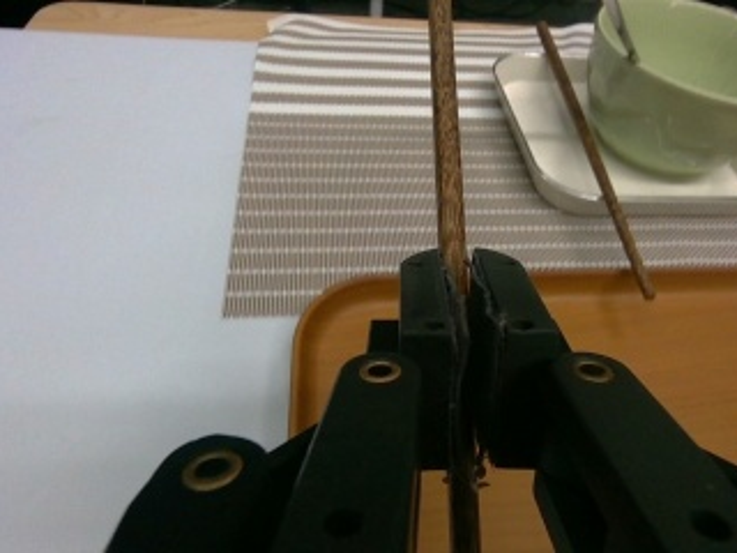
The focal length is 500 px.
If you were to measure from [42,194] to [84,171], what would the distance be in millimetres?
22

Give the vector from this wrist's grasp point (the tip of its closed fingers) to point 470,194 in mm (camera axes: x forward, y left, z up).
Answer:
(158, -37, 52)

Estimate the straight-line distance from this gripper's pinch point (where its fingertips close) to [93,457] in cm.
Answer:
13.9

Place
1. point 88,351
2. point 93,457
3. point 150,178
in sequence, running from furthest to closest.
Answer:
point 150,178
point 88,351
point 93,457

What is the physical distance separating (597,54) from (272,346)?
228 millimetres

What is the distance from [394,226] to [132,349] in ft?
0.419

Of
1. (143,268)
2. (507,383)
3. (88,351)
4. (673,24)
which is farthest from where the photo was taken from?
(673,24)

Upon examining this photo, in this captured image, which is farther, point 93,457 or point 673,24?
point 673,24

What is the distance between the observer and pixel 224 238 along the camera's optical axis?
0.795 ft

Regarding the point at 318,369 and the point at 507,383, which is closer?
the point at 507,383

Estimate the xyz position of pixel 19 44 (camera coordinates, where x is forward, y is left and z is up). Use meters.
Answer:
(0.347, 0.228, 0.152)

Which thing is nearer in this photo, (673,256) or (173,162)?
(673,256)

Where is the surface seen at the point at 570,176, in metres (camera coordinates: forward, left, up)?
(0.279, -0.116, 0.058)

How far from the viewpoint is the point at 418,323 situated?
0.261ft

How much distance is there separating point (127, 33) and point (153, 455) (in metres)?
0.351

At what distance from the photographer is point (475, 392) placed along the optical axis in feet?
0.283

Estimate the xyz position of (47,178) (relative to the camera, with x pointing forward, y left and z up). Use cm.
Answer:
(26.4, 16.0, 4.9)

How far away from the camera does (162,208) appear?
0.831 feet

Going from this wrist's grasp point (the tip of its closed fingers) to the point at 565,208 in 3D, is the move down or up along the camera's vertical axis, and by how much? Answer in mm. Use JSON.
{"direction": "up", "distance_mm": 44}

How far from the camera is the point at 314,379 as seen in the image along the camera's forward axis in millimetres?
191

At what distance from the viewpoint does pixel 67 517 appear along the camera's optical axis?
0.537 feet

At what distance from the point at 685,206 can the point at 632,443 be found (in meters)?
0.253

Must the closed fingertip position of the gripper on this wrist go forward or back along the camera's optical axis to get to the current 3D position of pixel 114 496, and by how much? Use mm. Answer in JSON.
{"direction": "forward", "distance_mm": 55}

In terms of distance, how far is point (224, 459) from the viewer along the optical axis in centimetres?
6.3

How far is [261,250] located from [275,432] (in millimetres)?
89

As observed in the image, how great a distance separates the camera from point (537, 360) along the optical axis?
7.5cm

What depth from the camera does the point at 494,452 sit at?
0.266ft
